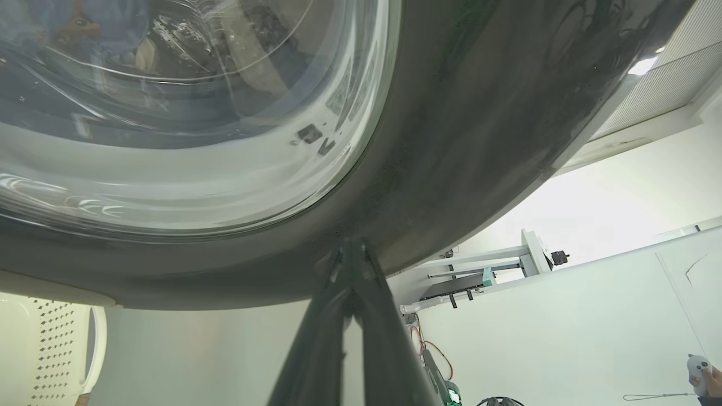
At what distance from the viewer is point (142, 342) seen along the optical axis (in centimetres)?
45.0

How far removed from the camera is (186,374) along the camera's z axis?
0.488 m

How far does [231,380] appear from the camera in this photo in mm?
552

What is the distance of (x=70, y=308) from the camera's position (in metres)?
0.328

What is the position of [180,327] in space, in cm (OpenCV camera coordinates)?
(-34.1, 25.2, 51.0)

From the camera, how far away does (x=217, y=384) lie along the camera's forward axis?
52.5 cm

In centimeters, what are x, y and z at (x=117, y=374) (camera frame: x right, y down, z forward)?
(-37.8, 27.8, 40.4)

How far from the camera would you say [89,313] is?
320 mm

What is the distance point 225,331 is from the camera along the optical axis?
58.2 centimetres

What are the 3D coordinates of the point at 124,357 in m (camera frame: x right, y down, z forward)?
(-0.378, 0.260, 0.420)

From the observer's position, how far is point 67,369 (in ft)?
0.997

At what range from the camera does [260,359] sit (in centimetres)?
63.0
